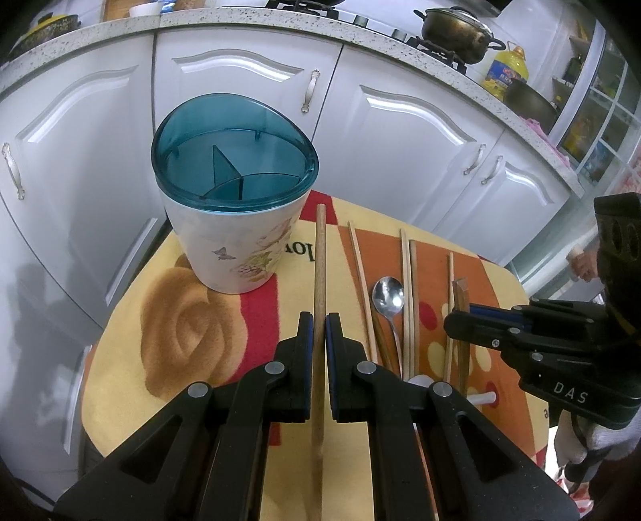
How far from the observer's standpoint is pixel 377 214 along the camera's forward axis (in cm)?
35.1

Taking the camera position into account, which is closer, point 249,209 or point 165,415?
point 165,415

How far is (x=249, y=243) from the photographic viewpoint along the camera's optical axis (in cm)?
15.5

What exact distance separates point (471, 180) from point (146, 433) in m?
0.758

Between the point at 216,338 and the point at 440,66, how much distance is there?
59.1 cm

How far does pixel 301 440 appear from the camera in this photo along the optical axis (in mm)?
154

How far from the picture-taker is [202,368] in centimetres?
17.0

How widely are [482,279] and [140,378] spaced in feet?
1.494

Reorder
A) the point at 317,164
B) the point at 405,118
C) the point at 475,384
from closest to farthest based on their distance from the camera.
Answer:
the point at 317,164
the point at 475,384
the point at 405,118

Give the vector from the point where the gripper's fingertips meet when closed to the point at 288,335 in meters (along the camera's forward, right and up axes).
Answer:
(0.079, -0.025, -0.029)

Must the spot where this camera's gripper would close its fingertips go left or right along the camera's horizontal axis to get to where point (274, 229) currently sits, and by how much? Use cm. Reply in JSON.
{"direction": "left", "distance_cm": 2.7}

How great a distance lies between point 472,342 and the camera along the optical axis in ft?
0.407

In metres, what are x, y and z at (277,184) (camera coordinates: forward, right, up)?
(0.176, -0.029, 0.058)

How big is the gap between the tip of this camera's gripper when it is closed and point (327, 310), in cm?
10.5

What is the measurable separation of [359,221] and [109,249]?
0.610m

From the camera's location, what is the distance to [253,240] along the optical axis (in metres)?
0.154

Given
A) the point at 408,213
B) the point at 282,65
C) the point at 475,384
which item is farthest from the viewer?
the point at 408,213

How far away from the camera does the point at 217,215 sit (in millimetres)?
127

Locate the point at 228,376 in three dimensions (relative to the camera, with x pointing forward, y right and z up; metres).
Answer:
(0.172, -0.070, -0.091)

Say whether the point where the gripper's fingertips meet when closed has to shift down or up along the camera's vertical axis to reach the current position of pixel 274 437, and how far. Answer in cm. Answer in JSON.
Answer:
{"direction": "down", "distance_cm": 9.8}

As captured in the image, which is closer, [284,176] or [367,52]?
[284,176]

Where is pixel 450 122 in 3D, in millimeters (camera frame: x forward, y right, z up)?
(451, 314, 331)

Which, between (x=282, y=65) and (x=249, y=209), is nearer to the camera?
(x=249, y=209)

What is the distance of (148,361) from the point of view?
15.6 cm

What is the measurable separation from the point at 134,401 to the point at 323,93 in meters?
0.594

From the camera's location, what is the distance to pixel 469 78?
35.2cm

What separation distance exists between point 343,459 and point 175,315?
0.188 meters
